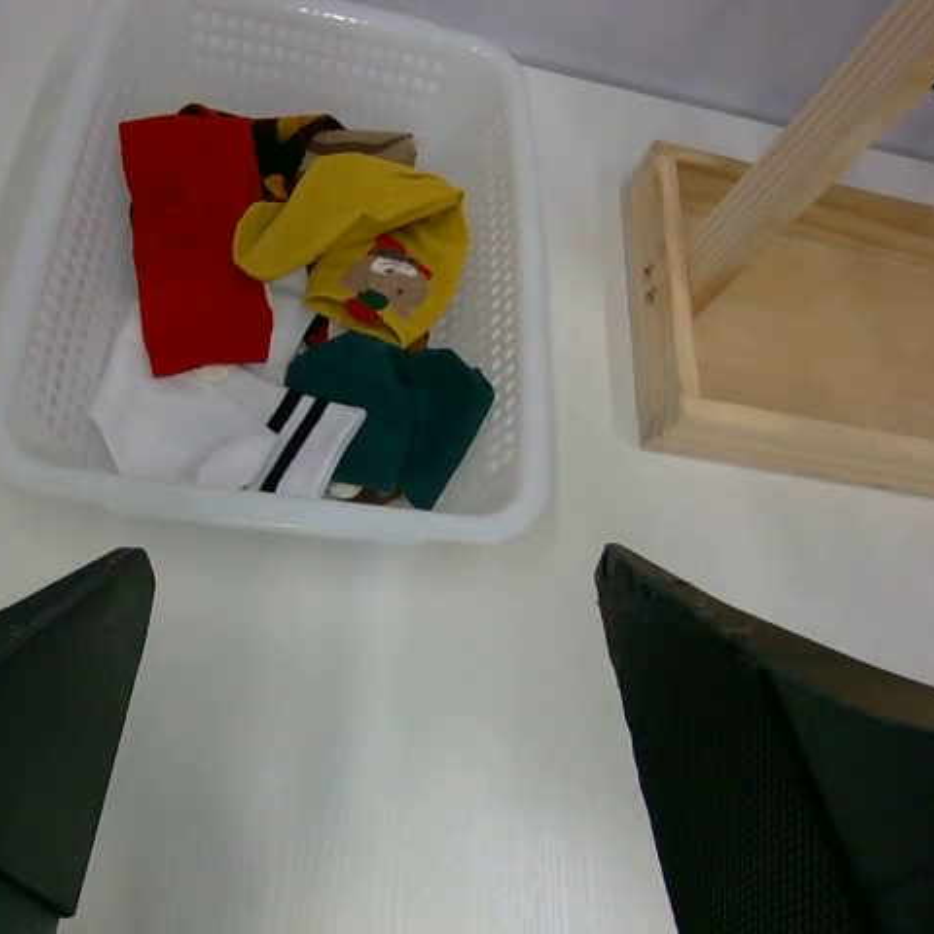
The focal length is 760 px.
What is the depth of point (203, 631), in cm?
41.0
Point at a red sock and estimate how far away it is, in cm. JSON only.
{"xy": [189, 166], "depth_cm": 44.3}
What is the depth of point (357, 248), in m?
0.454
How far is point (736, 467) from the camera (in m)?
0.519
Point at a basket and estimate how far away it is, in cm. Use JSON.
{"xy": [380, 69], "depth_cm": 49.8}
